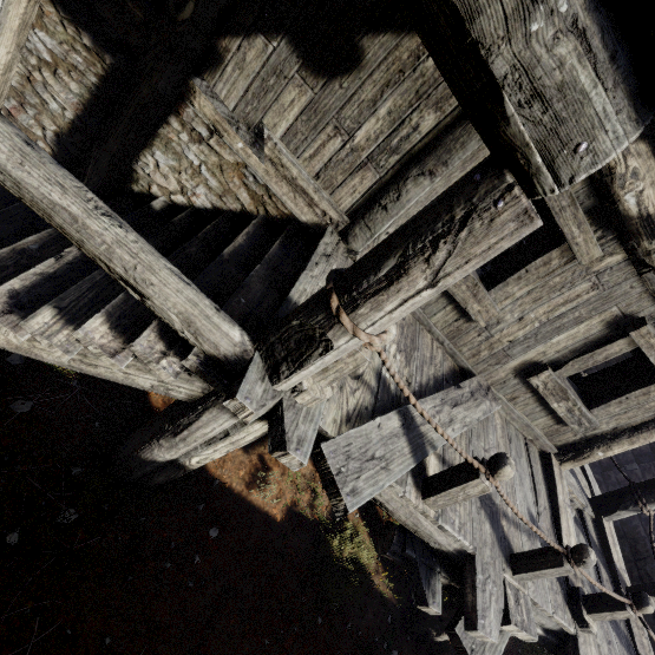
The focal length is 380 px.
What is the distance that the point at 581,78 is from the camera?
1.40 meters

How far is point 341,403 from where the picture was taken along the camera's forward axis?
9.75 ft

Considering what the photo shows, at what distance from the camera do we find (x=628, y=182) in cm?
345

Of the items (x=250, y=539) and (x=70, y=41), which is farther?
(x=250, y=539)

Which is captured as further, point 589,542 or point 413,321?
point 589,542

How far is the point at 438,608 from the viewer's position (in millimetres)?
3372

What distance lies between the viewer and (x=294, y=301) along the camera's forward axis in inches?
122

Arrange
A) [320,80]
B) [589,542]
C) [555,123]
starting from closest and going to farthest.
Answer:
[555,123]
[320,80]
[589,542]

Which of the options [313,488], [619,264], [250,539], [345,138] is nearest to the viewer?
[345,138]

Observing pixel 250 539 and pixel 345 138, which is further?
pixel 250 539

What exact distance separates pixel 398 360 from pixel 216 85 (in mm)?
3189

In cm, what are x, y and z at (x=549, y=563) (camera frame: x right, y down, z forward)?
(210, 224, 354)

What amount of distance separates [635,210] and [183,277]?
4.04 metres

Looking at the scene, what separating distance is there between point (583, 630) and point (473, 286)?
4.08 meters

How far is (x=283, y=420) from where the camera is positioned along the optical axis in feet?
8.10

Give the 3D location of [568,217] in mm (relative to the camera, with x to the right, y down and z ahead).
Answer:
(2371, -1078, 3762)

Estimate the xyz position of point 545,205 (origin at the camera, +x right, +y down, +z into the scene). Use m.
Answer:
(3.45, -1.92, 6.04)

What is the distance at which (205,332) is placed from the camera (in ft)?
7.91

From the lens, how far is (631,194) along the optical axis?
138 inches

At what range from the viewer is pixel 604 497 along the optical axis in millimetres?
6734

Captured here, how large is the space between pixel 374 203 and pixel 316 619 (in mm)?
4984

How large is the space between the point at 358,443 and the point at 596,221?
3.29 m

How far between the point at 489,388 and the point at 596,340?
1.35 metres
